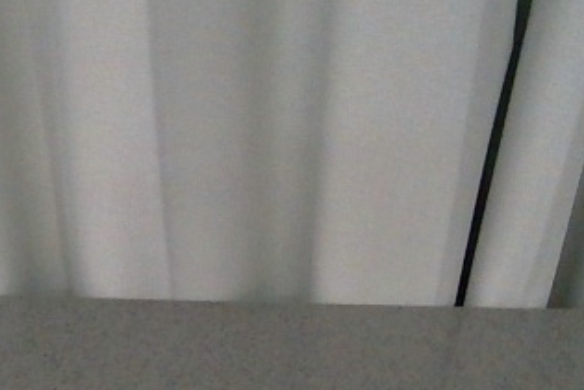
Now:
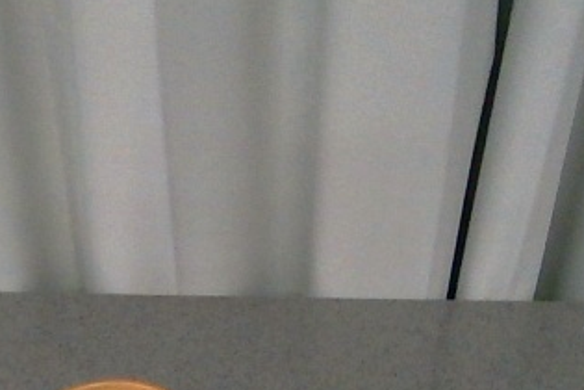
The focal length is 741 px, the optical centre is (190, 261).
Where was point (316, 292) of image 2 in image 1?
[317, 297]
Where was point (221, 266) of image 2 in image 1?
[217, 269]
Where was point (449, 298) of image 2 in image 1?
[458, 304]
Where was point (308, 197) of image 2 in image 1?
[310, 197]
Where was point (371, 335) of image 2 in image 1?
[376, 345]
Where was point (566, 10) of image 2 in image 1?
out of view
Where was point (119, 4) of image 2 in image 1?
out of view
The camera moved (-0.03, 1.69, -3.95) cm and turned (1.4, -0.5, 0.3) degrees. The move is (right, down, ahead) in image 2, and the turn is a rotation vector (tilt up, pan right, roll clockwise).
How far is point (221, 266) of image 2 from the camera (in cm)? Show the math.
Same point in image 1: (217, 269)
Lens distortion: small
Corrected for the turn = (217, 269) rotated by (-1.4, 0.5, -0.3) degrees = (224, 287)
Shift in y = 287 - 266 = 21 px
Pixels from centre = 287 - 261 = 26 px
Depth = (focal length × move down - pixels from centre × move ahead) / shift = (741 × 1.69 - 26 × (-3.95)) / 21 = (1252.29 - (-102.7)) / 21 = 1354.99 / 21 = 64.5 cm
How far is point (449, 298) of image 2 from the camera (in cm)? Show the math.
Same point in image 1: (458, 304)
Lens distortion: small
Corrected for the turn = (458, 304) rotated by (-1.4, 0.5, -0.3) degrees = (466, 321)
Shift in y = 321 - 298 = 23 px
Pixels from centre = 321 - 261 = 60 px
Depth = (focal length × move down - pixels from centre × move ahead) / shift = (741 × 1.69 - 60 × (-3.95)) / 23 = (1252.29 - (-237)) / 23 = 1489.29 / 23 = 64.8 cm
